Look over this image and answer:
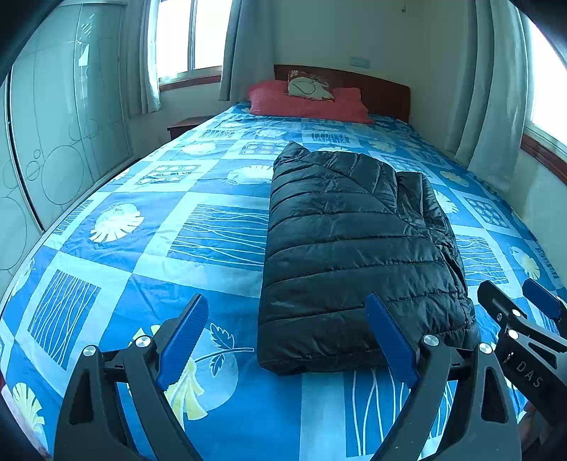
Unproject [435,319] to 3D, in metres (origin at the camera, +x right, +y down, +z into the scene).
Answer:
(0.124, 0.069, 0.141)

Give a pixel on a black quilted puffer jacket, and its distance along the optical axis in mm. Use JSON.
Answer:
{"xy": [354, 248], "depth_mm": 198}

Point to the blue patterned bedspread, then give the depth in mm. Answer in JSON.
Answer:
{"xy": [159, 248], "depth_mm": 291}

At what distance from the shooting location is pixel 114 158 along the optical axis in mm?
1608

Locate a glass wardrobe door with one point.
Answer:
[63, 141]

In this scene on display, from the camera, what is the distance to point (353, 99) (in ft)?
4.16

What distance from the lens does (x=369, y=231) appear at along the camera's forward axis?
21.3 centimetres

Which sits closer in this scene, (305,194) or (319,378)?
(319,378)

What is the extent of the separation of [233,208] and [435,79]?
5.264 ft

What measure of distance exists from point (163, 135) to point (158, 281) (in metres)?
2.16

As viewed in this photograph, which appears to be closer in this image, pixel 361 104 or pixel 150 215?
pixel 150 215

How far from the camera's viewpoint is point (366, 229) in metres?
0.21

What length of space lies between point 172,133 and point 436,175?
5.967ft

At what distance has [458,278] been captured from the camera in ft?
0.55

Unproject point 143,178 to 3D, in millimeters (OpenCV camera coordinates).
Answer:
(-393, -162, 485)

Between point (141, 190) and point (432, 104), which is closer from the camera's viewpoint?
point (141, 190)

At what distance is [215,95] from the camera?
60.50 inches

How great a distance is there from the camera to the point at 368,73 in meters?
1.32

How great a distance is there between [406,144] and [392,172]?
2.861ft

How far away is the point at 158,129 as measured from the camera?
67.90 inches
